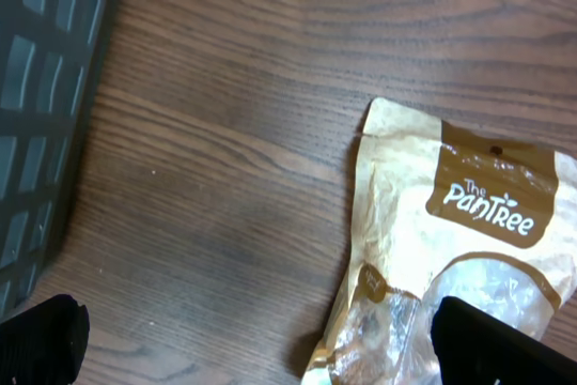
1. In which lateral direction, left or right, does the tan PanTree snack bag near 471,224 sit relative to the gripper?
right
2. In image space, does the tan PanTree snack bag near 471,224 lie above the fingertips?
yes
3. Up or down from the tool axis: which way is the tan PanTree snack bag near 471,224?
down
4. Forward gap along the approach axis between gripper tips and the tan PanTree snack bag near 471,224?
9.8 centimetres
